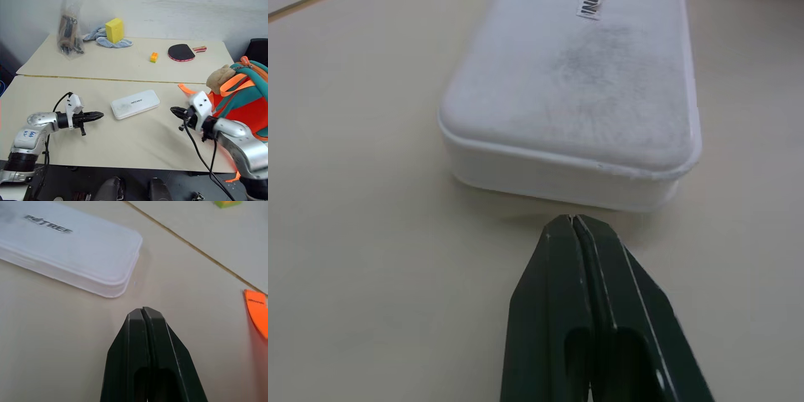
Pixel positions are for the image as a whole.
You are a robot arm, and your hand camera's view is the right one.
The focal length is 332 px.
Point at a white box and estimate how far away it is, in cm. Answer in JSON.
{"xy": [578, 101], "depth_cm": 9.1}
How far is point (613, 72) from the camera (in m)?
0.10
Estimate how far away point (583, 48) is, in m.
0.10
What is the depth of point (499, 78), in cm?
9.5
